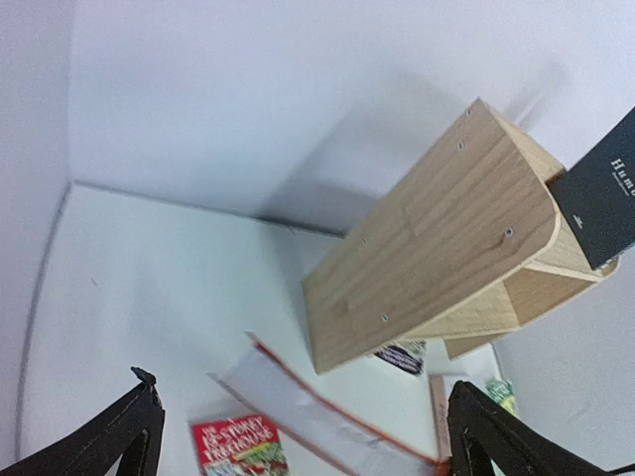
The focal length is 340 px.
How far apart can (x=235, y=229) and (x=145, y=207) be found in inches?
7.48

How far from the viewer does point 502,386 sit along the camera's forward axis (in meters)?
0.74

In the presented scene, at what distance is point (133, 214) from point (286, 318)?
1.154 ft

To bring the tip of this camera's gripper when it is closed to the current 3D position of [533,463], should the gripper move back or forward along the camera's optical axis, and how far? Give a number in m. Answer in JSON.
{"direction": "back", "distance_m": 0.044}

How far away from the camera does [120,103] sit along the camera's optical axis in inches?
18.07

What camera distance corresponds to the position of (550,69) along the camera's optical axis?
0.50m

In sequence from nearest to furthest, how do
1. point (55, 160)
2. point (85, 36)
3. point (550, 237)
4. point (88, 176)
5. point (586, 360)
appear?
point (550, 237)
point (85, 36)
point (55, 160)
point (88, 176)
point (586, 360)

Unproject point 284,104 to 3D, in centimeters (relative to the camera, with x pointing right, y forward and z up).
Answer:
(-3.9, 52.7, 21.0)

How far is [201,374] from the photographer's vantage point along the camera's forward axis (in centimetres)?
48.5

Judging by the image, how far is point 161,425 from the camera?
0.09 metres

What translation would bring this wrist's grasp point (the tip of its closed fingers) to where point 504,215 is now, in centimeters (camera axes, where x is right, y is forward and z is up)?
(20.4, 21.8, 7.0)

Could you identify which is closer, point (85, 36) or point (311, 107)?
point (85, 36)

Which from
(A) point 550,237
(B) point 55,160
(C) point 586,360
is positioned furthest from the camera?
(C) point 586,360

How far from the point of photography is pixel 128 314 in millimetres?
479

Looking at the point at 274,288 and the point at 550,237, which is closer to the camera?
the point at 550,237

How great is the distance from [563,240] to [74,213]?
0.81 meters

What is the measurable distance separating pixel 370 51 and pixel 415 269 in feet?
1.09

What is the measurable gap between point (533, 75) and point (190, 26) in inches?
24.59

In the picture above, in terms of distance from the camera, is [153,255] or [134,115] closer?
[134,115]

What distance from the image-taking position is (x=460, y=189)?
36.9 cm

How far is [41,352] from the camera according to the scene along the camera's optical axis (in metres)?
0.37

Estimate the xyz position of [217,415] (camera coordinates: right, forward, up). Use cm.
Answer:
(-13.9, 45.7, -28.2)

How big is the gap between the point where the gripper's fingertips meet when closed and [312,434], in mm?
503

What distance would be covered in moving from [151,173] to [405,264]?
0.48 m

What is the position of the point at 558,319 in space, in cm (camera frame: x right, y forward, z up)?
(69.3, 73.9, -24.2)

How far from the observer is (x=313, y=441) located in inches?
19.54

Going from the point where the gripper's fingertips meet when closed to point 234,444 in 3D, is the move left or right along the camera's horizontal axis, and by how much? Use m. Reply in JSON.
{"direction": "left", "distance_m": 0.109}
